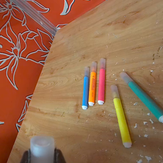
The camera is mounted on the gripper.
Tell me how far into the scene the green pen near (145,99) sits, measured from the camera. (Unit: cm) 33.1 centimeters
Tell me how far into the scene pixel (121,100) sits, measured from the camera. (Unit: cm) 37.9 centimeters
Tell me how far into the scene the yellow pen near (120,119) sits, measured from the camera. (Unit: cm) 34.2 centimeters
Tell me how far into the scene the blue pen near (85,91) sits, measured from the camera. (Unit: cm) 44.7 centimeters
Tell me how far into the scene pixel (100,94) sits, measured from the camera. (Unit: cm) 40.9 centimeters
Tell me how far into the scene pixel (136,84) sits, measured from the camera. (Unit: cm) 37.1 centimeters
I'd like the distance from the camera to pixel (136,102). (Unit: cm) 35.3 centimeters
How far away from the viewer does pixel (27,39) sit? (Unit: cm) 74.7 centimeters
